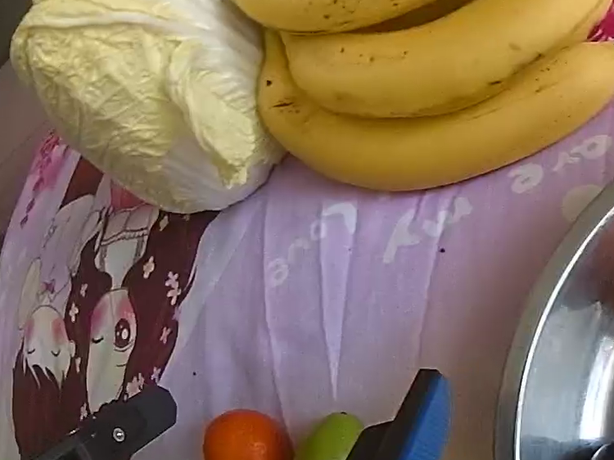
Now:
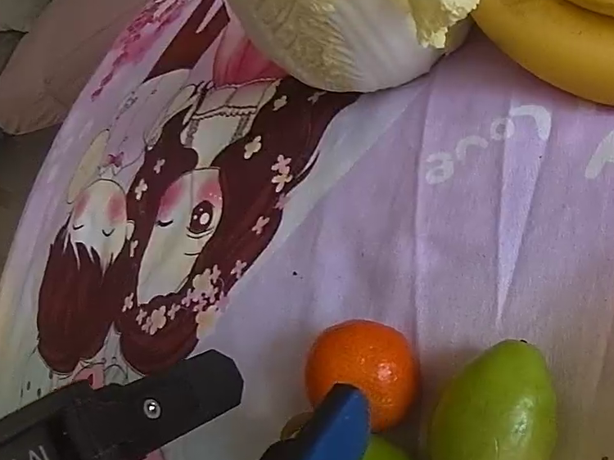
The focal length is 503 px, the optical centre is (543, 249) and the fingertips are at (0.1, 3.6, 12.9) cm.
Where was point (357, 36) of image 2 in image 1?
[189, 179]
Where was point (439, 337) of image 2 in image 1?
[297, 413]
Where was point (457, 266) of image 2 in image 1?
[300, 353]
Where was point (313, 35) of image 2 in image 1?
[158, 184]
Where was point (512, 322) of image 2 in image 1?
[344, 396]
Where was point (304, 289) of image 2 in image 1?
[202, 385]
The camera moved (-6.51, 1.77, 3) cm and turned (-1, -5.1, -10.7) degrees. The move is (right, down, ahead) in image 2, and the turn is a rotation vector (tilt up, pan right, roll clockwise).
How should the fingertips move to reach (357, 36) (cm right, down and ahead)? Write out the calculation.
Same point in image 1: (189, 179)
Lens distortion: too large to triangulate
Depth ≈ 17.0 cm
Right of the camera ≈ -7.1 cm
Down from the camera ≈ -8.1 cm
From the fingertips = (right, down, depth) − fingertips = (-7.1, -8.1, 17.0) − (0.1, 3.6, 12.9) = (-7.2, -11.7, 4.1) cm
If I closed now, would that point be between the fingertips? no
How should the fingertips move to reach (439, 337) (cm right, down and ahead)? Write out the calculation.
Same point in image 1: (297, 413)
Lens distortion: too large to triangulate
Depth ≈ 17.5 cm
Right of the camera ≈ -3.7 cm
Down from the camera ≈ 3.2 cm
From the fingertips = (right, down, depth) − fingertips = (-3.7, 3.2, 17.5) − (0.1, 3.6, 12.9) = (-3.8, -0.4, 4.6) cm
If I closed now, would that point be between the fingertips? no
